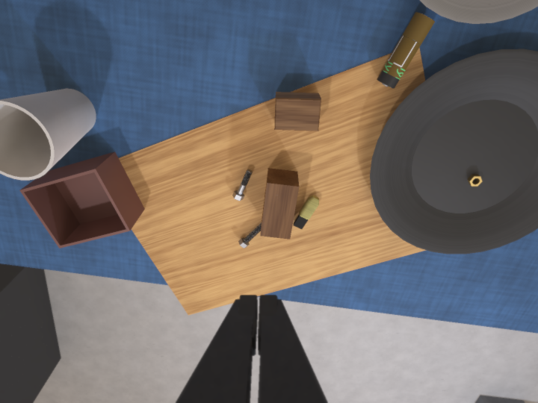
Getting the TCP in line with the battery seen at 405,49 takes 135 millimetres to the right and 54 millimetres up.
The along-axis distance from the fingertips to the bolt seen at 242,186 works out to 315 millimetres.
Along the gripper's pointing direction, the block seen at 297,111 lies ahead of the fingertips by 291 millimetres.
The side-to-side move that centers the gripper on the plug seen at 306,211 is 48 millimetres to the right.
